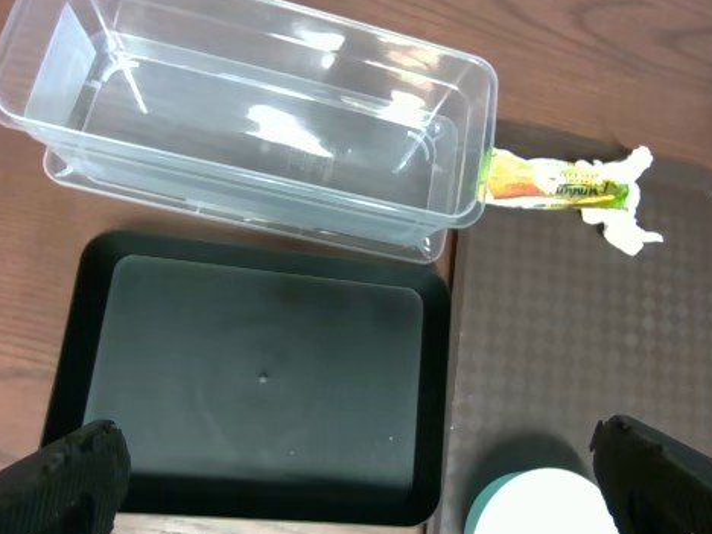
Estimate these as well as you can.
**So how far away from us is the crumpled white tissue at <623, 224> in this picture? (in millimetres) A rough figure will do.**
approximately 444 mm

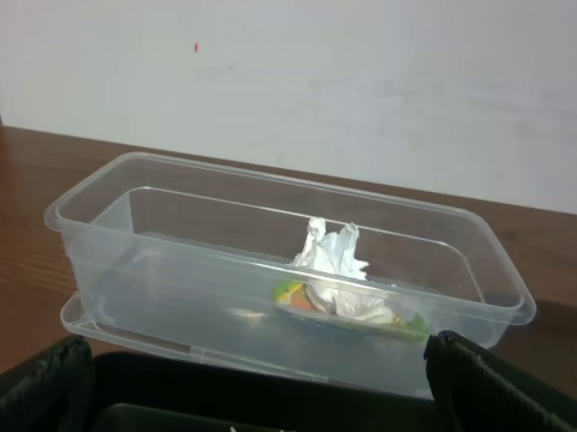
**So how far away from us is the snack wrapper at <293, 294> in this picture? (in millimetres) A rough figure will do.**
approximately 246 mm

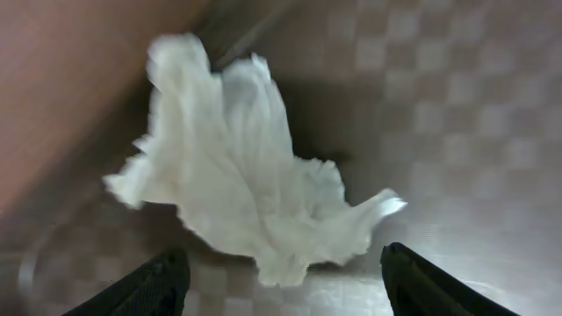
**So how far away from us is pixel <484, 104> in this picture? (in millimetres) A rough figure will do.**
approximately 110 mm

